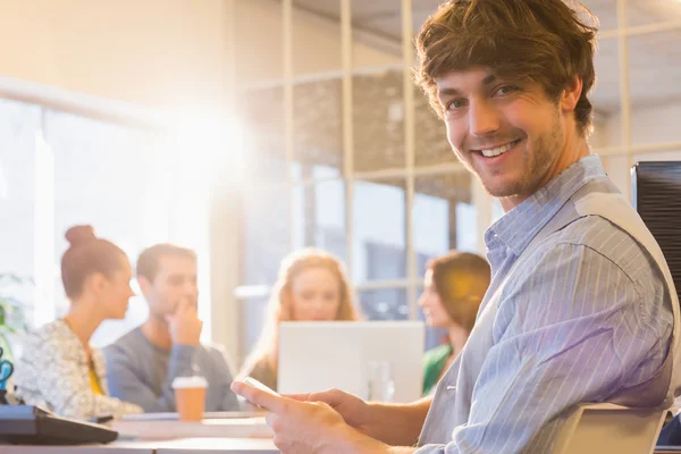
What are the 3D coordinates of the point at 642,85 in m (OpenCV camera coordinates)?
(1.30, -0.61, 4.14)

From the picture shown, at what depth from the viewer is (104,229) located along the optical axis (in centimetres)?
514

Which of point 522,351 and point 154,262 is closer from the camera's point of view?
point 522,351

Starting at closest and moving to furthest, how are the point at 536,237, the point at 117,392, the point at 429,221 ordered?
the point at 536,237 < the point at 117,392 < the point at 429,221

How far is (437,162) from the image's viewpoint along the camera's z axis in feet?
15.4

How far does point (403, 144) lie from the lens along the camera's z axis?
189 inches

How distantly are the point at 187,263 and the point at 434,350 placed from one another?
3.76 feet

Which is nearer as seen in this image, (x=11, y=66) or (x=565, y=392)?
(x=565, y=392)

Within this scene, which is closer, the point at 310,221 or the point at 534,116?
the point at 534,116

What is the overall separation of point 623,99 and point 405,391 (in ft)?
6.75

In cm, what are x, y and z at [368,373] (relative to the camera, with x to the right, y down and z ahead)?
(8, 41, 271)

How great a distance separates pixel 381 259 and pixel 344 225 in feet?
0.92

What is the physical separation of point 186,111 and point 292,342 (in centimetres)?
263

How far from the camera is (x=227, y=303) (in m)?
5.26

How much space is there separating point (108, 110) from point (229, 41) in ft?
2.71

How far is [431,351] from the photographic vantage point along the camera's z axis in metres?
4.19

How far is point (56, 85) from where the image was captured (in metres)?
4.41

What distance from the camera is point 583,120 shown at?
4.64 feet

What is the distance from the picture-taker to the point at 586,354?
1.04 meters

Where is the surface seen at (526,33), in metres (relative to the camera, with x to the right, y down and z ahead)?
(0.24, -0.25, 1.26)

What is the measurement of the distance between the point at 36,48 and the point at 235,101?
1265 mm

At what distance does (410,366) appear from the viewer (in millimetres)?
2719

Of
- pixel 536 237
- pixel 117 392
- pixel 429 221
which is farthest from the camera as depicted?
pixel 429 221
